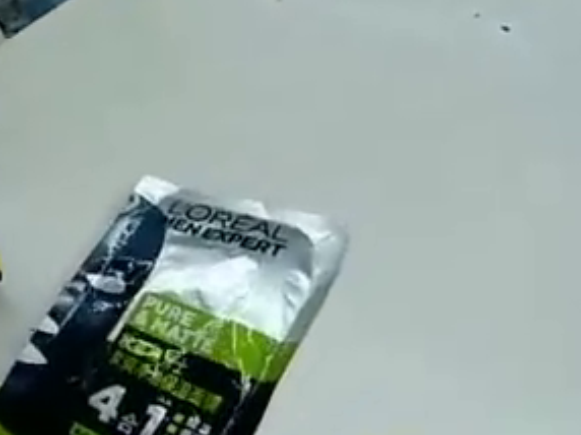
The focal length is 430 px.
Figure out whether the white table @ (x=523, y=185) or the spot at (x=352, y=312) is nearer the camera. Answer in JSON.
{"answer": "spot at (x=352, y=312)"}
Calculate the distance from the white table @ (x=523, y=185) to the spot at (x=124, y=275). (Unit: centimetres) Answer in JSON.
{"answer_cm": 20.3}
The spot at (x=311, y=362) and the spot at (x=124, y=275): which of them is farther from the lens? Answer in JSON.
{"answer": "spot at (x=124, y=275)"}
